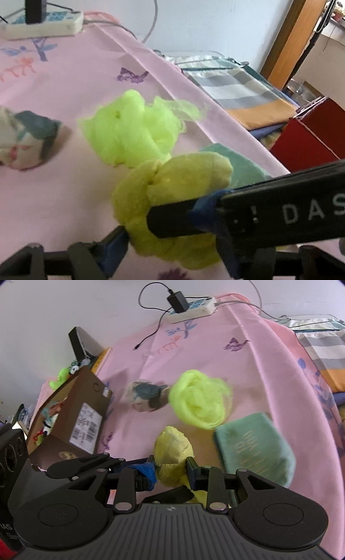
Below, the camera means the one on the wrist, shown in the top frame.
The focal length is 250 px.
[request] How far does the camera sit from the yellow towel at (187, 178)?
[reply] 13.4 centimetres
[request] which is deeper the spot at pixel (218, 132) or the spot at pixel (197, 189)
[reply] the spot at pixel (218, 132)
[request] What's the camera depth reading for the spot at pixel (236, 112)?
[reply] 54.0 centimetres
